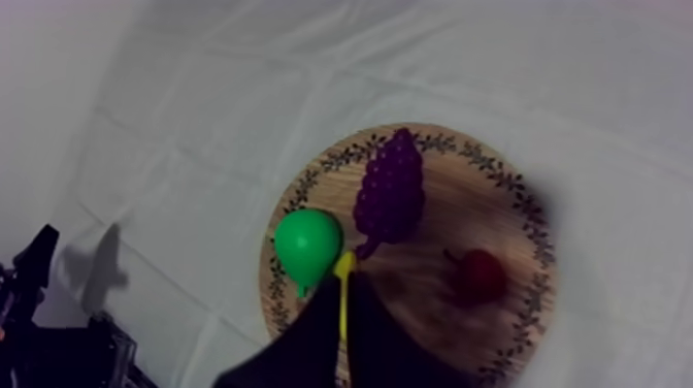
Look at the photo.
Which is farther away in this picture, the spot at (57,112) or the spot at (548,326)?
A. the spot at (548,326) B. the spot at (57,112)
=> B.
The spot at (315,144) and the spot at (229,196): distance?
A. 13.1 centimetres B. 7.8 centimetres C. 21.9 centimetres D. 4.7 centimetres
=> A.
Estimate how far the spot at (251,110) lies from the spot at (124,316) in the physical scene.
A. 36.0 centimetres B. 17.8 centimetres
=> A.
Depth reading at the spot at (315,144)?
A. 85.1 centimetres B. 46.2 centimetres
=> B.
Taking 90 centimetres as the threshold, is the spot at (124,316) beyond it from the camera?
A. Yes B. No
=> B.
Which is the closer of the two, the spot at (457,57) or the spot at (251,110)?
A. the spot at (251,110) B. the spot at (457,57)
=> B.
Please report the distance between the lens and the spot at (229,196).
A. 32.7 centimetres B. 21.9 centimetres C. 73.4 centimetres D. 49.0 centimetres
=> D.
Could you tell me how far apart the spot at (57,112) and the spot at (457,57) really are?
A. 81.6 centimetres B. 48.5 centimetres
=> A.
